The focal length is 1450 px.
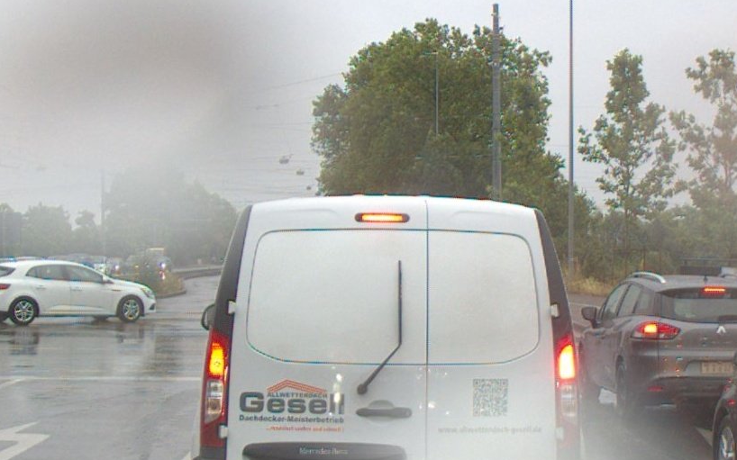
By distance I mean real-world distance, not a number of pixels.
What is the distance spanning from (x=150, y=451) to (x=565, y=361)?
70.2 inches

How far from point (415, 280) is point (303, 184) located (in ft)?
2.04

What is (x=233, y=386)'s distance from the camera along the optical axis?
20.3 feet

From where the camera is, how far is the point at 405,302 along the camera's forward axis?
6.14m

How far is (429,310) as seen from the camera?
20.1 feet

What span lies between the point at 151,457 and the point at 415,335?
3.96ft

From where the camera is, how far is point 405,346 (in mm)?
6132

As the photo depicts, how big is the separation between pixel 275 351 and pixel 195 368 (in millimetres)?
342

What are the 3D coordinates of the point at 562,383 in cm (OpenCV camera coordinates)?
(83, 63, 619)

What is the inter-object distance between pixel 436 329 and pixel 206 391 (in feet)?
3.29

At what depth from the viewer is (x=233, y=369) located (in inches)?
242

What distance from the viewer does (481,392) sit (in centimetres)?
615

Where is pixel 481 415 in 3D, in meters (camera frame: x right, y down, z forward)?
(0.48, 0.75, 6.13)

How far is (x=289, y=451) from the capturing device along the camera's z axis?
613 centimetres

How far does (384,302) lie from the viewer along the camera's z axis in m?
6.15

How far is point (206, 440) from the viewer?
20.2 ft

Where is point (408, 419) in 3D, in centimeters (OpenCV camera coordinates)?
(17, 77, 613)
